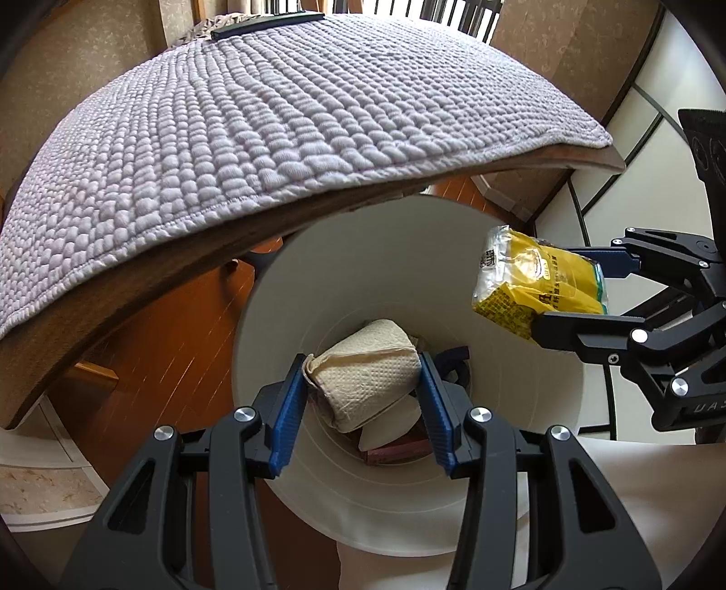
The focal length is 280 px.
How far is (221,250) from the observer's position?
0.10 m

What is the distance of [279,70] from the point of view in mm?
158

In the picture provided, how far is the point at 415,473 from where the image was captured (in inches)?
9.94

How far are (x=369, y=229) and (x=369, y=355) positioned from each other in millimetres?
129

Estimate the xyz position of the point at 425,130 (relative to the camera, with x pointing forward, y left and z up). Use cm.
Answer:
(13.0, -3.5, 9.0)

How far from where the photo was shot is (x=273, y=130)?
0.12m

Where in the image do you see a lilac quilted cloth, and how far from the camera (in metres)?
(272, 135), 0.118 metres

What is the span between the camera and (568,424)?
0.556 ft

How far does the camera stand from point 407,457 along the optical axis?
0.920ft

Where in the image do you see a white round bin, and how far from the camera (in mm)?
(282, 317), 189 mm

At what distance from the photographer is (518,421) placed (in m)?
0.23

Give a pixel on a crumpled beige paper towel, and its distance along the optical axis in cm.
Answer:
[370,376], 9.8 cm

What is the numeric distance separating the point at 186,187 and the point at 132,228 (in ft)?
0.10

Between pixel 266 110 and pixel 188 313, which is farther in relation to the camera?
pixel 188 313

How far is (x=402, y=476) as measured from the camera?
24.7 cm

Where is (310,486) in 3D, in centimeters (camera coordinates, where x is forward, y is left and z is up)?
(16.1, 3.5, -13.4)

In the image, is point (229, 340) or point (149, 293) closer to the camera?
point (149, 293)

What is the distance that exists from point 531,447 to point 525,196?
1.41 meters

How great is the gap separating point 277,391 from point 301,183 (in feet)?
0.27

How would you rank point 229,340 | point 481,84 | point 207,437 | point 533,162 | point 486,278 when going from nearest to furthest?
point 207,437
point 486,278
point 533,162
point 481,84
point 229,340
